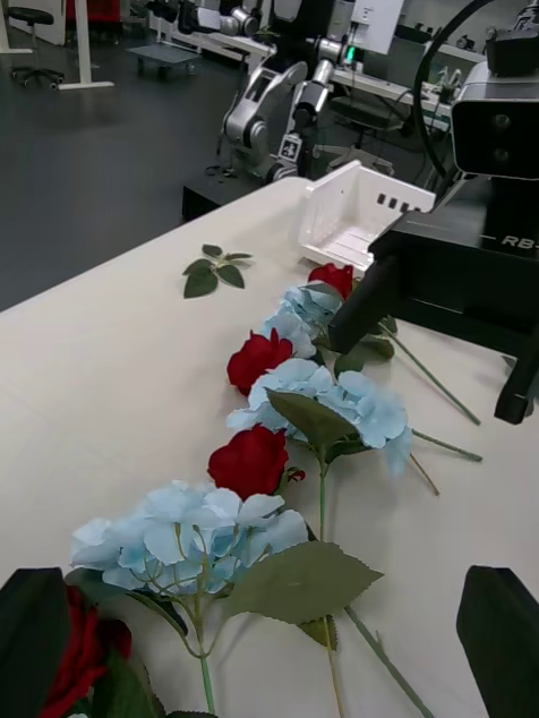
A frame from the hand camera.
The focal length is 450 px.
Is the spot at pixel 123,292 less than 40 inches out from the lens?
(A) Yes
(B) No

A

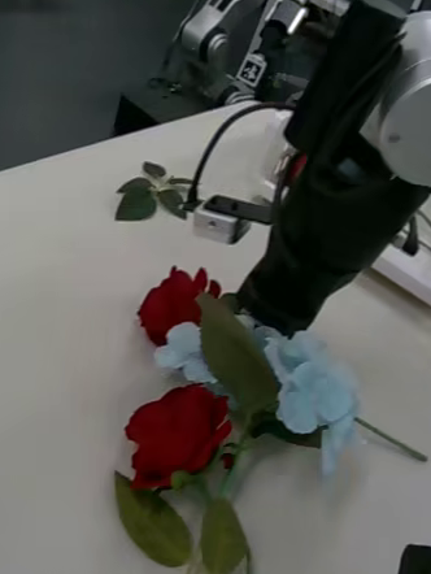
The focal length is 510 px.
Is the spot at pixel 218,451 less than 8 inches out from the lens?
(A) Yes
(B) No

B

